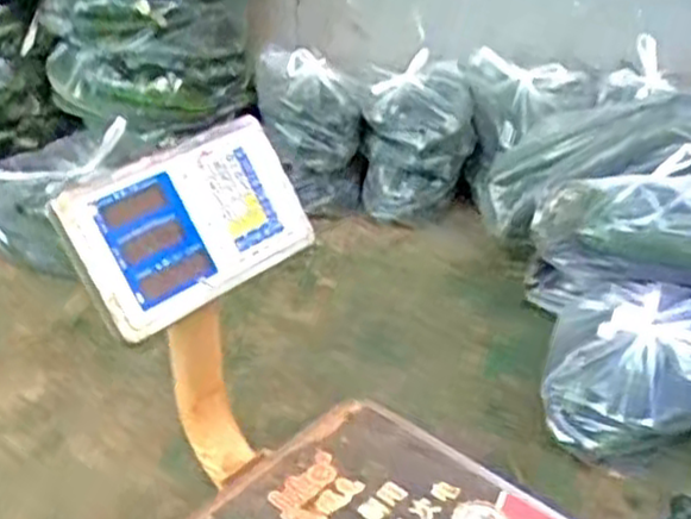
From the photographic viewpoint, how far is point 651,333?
1.03 metres

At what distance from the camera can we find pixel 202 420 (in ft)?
3.14

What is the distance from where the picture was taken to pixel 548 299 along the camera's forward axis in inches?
48.81

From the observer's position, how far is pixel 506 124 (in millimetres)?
1352

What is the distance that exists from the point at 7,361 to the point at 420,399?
0.56 m

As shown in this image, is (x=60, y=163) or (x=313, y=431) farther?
(x=60, y=163)

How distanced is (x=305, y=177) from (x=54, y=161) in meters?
0.42

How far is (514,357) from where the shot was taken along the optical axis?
3.952 ft

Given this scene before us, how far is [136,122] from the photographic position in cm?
142.5

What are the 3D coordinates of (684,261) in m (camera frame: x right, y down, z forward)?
(0.439, 0.002, 1.157)

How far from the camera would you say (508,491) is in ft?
2.92

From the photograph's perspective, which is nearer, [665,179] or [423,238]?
[665,179]

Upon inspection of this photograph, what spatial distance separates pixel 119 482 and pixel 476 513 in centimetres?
40.8

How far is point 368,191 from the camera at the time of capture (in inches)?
56.14

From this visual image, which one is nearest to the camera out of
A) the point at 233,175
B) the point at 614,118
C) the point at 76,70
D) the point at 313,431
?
the point at 233,175

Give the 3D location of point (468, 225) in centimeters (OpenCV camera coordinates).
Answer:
(19.8, -5.5, 142.9)

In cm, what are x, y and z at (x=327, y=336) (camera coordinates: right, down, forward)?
(-2.5, 10.9, 124.3)

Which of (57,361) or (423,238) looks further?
(423,238)

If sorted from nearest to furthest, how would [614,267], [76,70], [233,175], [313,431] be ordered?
[233,175], [313,431], [614,267], [76,70]

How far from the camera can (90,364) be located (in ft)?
3.74

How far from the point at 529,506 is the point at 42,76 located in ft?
3.61

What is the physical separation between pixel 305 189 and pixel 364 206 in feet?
0.34

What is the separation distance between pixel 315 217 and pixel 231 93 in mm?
250
